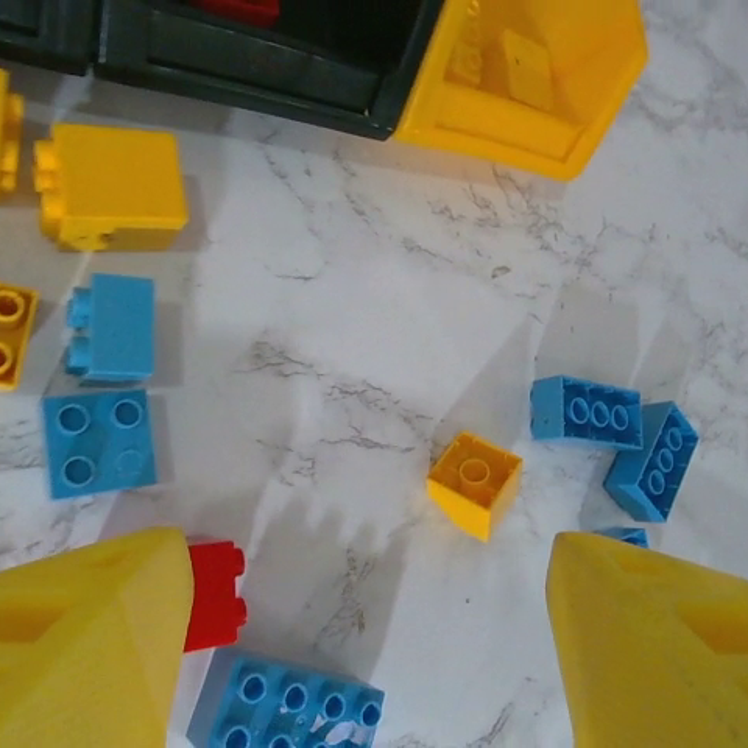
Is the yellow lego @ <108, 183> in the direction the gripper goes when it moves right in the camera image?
No.
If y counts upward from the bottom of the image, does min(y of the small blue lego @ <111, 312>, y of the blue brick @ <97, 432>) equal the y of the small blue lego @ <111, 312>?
No.
